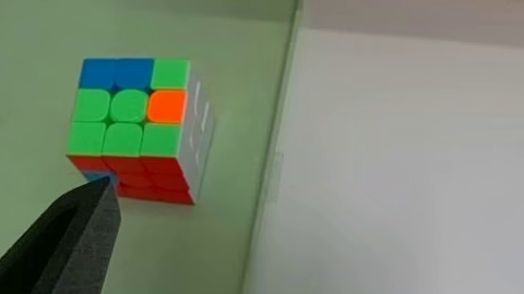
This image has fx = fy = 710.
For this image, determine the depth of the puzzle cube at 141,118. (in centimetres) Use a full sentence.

In camera coordinates, the puzzle cube at 141,118 has a depth of 34.5 centimetres.

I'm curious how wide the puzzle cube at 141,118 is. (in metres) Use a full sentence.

To fit around the puzzle cube at 141,118, the fingers should spread 0.072 metres.

